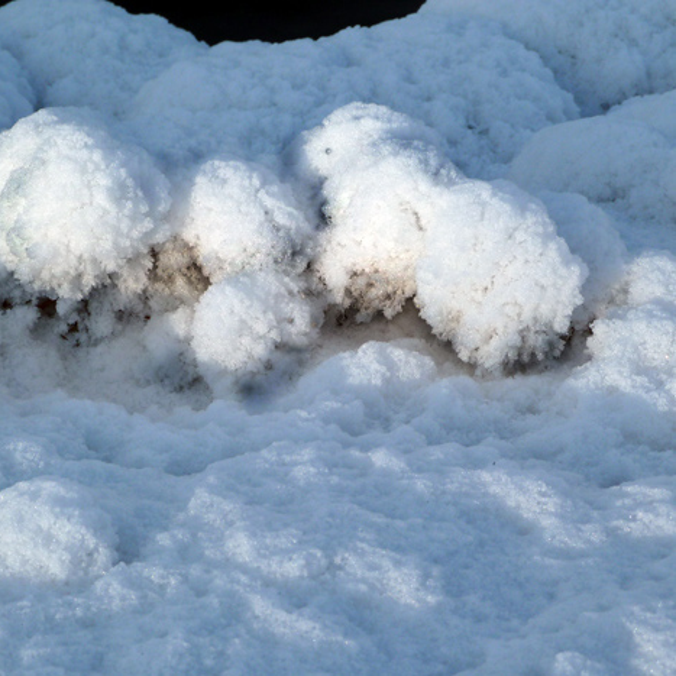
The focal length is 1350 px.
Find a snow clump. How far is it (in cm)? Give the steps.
Pixel: (437, 241)
Edges: (304, 136), (562, 342)
Size in pixels = sqrt((562 - 304)**2 + (342 - 136)**2) = 330 px
True size ~ 23.2 cm
Distance from the camera = focal length * true size / size in pixels = 1350 * 23.2 / 330 = 94.9 cm
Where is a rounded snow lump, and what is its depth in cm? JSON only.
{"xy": [55, 204], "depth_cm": 93.4}
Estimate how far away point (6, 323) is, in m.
0.980
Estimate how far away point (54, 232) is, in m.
0.938
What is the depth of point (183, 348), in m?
0.968
